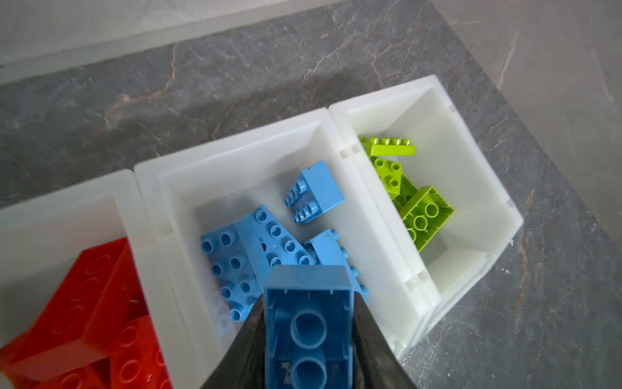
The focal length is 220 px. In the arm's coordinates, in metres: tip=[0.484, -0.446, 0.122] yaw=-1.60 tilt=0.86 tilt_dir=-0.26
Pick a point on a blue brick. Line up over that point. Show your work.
Blue brick: at (308, 339)
Going straight down, the gripper lands at: (308, 310)
Error right in the image: about -0.005 m
Error up in the image: about -0.006 m
Image right, in the arm's axes = (cos(yaw), sin(yaw)) = (cos(-1.60), sin(-1.60)) = (-0.029, -1.000)
Image up, in the arm's axes = (-sin(yaw), cos(yaw)) = (1.000, -0.029)
Move = error right * image right + error up * image up = -0.005 * (-0.029, -1.000) + (-0.006) * (1.000, -0.029) = (-0.006, 0.005) m
Target = tip + move = (0.484, -0.446) + (-0.006, 0.005) = (0.478, -0.441) m
Length of the move = sqrt((-0.006)^2 + 0.005^2) = 0.008 m
Lined up before moving (within 0.02 m)? 0.008 < 0.02, so yes
